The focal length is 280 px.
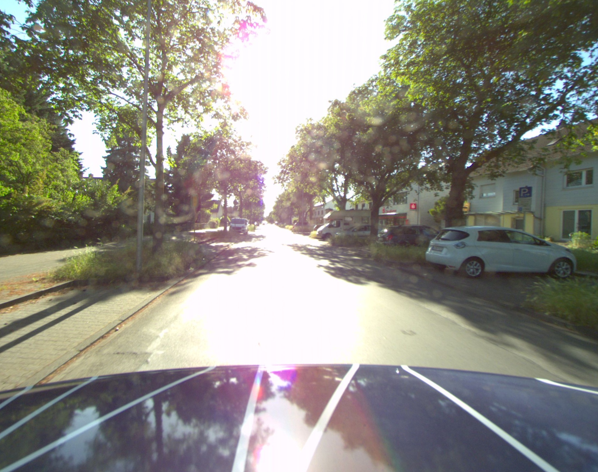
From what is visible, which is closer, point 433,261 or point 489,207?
point 433,261

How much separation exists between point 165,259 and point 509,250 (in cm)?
1031

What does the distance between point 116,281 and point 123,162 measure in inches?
1193

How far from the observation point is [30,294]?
4933mm

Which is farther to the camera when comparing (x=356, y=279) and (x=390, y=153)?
(x=390, y=153)

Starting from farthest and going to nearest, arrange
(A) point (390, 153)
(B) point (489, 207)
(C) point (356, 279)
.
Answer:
(B) point (489, 207), (A) point (390, 153), (C) point (356, 279)

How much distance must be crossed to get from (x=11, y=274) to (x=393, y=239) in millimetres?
14874

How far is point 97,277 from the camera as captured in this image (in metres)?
6.10

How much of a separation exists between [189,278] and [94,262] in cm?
260

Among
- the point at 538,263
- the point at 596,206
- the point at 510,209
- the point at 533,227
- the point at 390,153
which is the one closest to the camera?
the point at 538,263

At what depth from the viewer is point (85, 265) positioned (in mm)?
6394

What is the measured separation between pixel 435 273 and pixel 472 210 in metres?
25.3

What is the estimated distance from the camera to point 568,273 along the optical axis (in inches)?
369

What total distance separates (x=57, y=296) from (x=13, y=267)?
384 cm

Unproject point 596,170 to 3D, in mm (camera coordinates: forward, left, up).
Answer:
(21347, -19541, 4444)

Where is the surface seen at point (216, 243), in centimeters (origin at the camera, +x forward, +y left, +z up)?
(1980, 623, -54)

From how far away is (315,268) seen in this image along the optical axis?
996 centimetres

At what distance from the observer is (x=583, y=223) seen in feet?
83.5

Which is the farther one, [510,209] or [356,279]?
[510,209]

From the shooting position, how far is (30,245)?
9647mm

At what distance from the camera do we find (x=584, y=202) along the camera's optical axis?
22080 mm

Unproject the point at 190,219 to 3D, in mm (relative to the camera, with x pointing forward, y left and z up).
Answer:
(35083, 14624, 2204)

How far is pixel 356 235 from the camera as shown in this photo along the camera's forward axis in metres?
20.6
